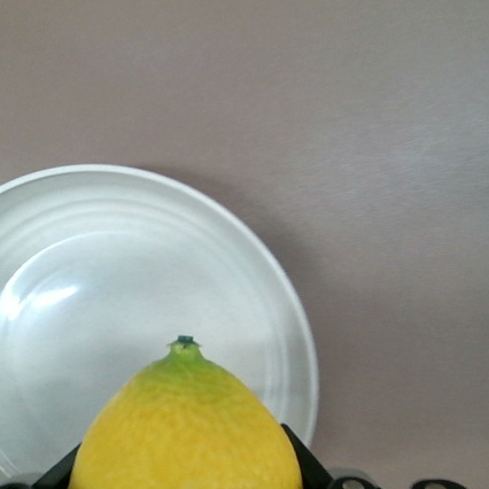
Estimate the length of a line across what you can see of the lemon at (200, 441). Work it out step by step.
Physical span ≈ 5.4 cm
Edge pixels: (83, 441), (289, 441)
Span in pixels = 289 - 83 = 206 px
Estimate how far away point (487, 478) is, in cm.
21.7
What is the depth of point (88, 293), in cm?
21.4
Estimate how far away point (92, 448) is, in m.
0.11
